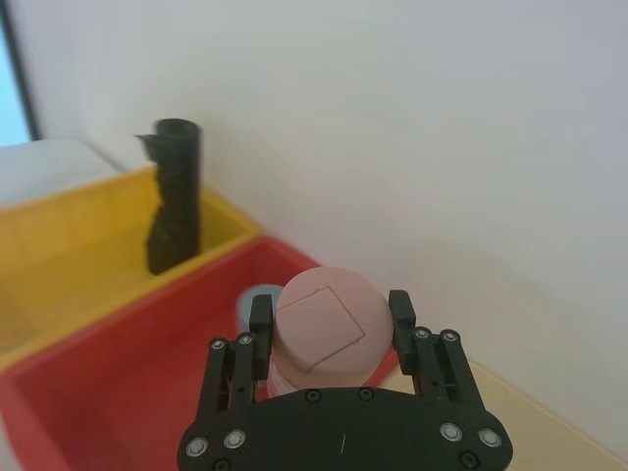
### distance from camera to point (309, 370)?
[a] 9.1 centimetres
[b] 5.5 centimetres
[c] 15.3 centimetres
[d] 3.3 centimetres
c

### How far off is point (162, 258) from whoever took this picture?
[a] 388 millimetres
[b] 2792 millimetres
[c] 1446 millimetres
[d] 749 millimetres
a

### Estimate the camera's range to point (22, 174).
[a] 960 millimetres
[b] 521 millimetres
b

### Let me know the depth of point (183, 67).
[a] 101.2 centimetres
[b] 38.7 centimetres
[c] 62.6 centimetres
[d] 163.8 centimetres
b

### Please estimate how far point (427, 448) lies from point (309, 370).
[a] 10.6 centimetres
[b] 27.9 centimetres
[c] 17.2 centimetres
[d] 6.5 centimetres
d

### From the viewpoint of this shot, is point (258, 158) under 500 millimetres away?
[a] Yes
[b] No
a

